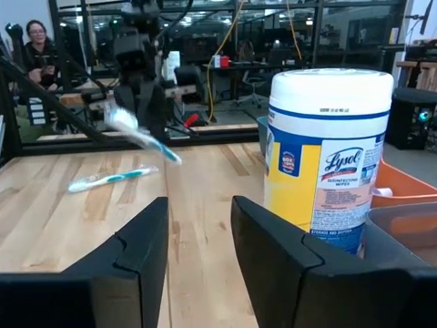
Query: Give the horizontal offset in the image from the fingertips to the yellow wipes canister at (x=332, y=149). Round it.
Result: The lateral move that lines the hand up with the yellow wipes canister at (x=332, y=149) is 9 cm right.
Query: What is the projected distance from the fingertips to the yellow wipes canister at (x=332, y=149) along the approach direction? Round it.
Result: The axial distance from the jaws to the yellow wipes canister at (x=332, y=149) is 9 cm.
